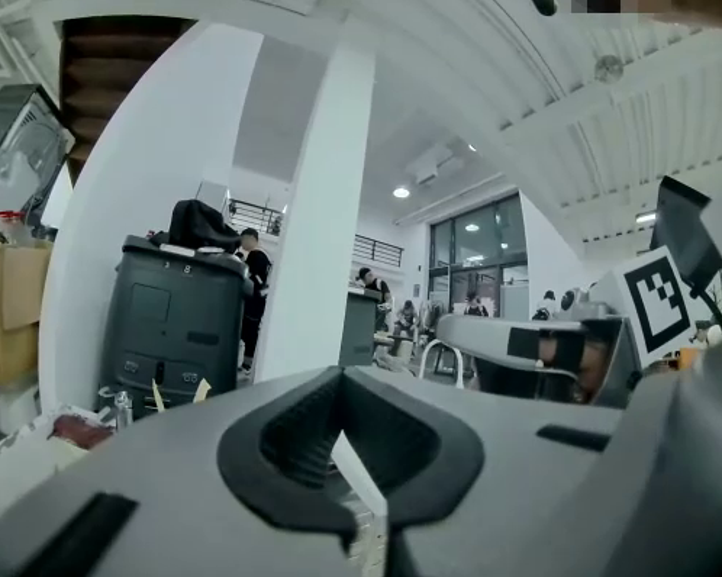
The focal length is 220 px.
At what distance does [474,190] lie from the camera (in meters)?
5.531

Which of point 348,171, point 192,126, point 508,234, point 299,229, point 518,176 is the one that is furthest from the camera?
point 508,234

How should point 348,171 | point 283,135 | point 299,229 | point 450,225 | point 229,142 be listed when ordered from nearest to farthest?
point 299,229
point 348,171
point 229,142
point 283,135
point 450,225

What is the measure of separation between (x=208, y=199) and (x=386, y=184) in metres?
5.213

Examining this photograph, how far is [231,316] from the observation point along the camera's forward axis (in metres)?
0.784

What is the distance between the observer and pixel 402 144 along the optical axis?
429.1 centimetres

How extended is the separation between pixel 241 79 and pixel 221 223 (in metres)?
2.052

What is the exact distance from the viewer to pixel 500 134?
4.807 ft

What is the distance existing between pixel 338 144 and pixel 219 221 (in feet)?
2.195

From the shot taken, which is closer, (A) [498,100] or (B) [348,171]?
(B) [348,171]

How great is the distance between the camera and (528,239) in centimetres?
448.9

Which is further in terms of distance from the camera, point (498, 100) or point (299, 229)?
point (498, 100)

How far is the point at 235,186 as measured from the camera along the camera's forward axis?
5.302m

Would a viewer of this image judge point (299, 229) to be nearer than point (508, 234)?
Yes

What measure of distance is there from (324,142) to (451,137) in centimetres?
489.5

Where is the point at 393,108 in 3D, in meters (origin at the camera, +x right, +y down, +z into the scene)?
(0.691, -3.416, 3.345)

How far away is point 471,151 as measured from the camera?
4289 millimetres

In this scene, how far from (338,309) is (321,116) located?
0.659m

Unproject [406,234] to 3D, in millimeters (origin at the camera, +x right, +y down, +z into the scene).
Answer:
(1516, -1769, 6964)

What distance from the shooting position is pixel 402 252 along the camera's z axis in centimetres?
700.7

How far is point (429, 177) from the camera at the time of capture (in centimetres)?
500.4

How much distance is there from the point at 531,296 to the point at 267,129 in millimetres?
7252

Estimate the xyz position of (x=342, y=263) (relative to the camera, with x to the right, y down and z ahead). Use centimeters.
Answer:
(-5.3, -7.4, 63.3)
